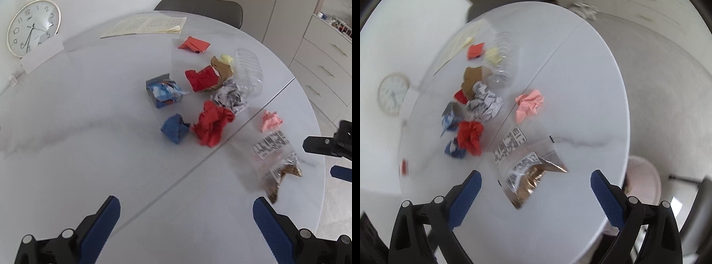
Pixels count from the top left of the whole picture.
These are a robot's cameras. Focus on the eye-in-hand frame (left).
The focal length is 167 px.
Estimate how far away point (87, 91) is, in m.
0.30
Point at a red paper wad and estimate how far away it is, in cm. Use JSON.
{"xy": [212, 125], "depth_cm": 24.0}
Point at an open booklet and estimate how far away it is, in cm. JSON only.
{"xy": [146, 26], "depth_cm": 47.6}
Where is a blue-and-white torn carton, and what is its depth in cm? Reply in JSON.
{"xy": [164, 91], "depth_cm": 26.3}
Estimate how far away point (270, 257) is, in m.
0.18
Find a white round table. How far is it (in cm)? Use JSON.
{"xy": [68, 168], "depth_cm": 22.6}
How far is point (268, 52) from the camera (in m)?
0.44
